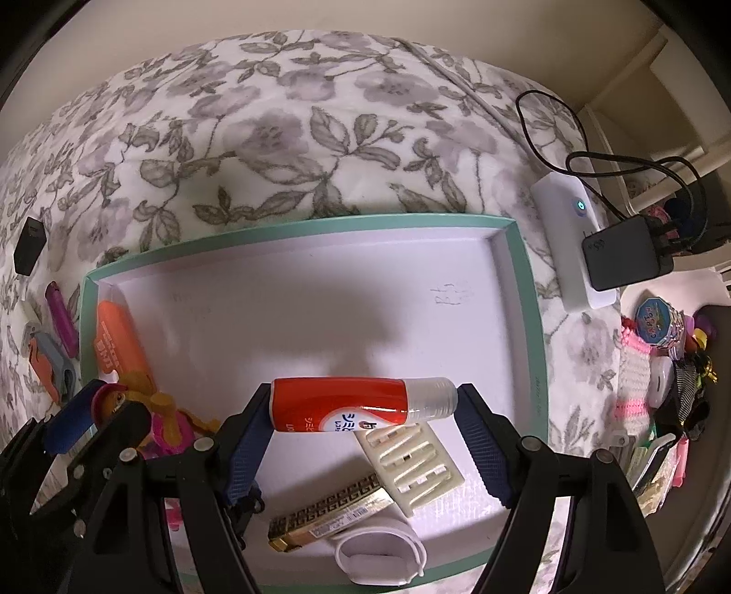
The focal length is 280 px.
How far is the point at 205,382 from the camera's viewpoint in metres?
0.146

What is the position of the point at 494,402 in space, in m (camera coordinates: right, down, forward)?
(0.085, 0.058, 0.165)

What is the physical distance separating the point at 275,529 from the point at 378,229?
18.9 centimetres

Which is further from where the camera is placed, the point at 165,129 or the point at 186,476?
the point at 165,129

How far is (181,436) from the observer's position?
101 millimetres

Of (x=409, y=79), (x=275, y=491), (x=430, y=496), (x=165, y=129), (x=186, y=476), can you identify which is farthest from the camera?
(x=409, y=79)

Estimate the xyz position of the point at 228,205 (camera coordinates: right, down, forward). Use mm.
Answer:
(-91, -73, 163)

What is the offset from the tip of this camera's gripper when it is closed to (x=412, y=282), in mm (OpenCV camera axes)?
(28, -56, 39)

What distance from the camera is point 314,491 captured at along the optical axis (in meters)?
0.145

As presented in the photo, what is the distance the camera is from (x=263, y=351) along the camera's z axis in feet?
0.501

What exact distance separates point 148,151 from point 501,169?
0.996 feet

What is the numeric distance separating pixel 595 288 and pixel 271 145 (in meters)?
0.259

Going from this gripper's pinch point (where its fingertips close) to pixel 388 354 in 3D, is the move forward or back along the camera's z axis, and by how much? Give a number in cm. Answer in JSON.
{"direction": "forward", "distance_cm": 3.1}

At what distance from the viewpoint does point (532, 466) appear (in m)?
0.060

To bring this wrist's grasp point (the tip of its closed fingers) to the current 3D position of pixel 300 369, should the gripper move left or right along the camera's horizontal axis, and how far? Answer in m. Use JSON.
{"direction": "left", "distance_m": 0.037}

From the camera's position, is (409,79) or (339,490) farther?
(409,79)

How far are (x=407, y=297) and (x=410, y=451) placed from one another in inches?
3.47

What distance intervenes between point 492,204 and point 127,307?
10.86 inches

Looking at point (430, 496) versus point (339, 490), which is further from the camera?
point (339, 490)

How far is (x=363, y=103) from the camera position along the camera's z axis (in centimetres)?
18.4

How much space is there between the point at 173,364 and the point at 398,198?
18.0cm

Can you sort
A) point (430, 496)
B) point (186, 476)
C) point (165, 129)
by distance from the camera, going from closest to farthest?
point (186, 476), point (430, 496), point (165, 129)

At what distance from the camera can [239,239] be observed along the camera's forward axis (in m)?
0.138

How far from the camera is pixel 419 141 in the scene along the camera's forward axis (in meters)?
0.183

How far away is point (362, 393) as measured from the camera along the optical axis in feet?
0.330

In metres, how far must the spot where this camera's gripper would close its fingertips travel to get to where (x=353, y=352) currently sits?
0.034

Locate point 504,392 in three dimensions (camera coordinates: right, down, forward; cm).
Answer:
(9.4, 5.2, 16.6)
